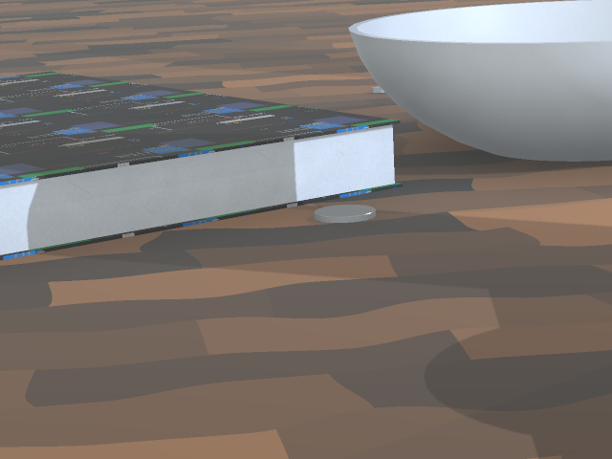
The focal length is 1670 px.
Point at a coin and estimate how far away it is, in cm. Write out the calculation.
Pixel: (344, 213)
Opposite edges: (314, 214), (375, 214)
Span in pixels = 375 - 314 = 61 px
True span ~ 1.8 cm
Depth = focal length * true span / span in pixels = 1670 * 1.8 / 61 = 49.3 cm
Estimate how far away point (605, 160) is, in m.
0.563
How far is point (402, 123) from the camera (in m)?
0.669
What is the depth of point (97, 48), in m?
1.047
